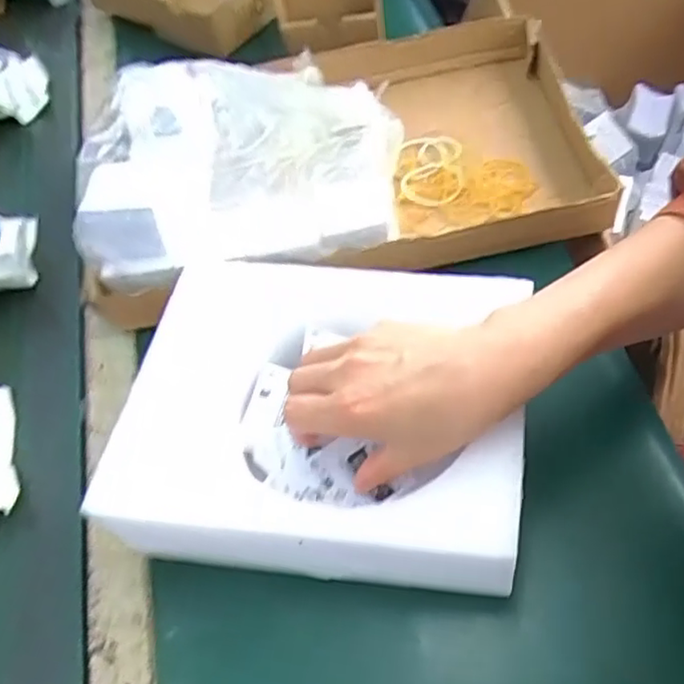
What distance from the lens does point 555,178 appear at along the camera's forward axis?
25.99 inches

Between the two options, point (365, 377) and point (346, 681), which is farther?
point (346, 681)

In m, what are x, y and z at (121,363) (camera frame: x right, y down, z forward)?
(-0.163, 0.019, 0.519)

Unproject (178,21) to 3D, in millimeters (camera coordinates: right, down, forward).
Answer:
(-158, -322, 717)

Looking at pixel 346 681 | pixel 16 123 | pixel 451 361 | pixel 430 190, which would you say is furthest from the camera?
pixel 16 123

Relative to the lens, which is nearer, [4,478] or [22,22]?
[4,478]

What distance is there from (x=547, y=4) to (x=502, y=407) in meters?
0.770

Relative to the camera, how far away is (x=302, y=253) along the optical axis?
499mm

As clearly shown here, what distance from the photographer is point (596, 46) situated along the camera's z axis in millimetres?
1029

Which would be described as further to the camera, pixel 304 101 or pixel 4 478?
pixel 304 101

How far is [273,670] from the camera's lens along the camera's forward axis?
0.378 meters

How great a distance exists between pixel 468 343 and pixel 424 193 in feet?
0.841

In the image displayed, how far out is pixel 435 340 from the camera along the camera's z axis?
0.343 metres

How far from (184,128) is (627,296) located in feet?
1.354

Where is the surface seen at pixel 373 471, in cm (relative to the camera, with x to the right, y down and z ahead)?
(2.0, 7.7, 37.5)

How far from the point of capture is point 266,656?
1.251 ft

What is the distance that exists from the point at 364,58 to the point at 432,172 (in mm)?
156

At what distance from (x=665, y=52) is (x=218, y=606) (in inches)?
44.80

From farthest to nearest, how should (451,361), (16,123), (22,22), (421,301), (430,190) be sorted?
(22,22)
(16,123)
(430,190)
(421,301)
(451,361)

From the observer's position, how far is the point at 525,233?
487 millimetres

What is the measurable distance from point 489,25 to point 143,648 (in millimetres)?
576

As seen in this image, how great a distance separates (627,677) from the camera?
1.146 ft

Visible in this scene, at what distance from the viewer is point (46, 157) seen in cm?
69.2
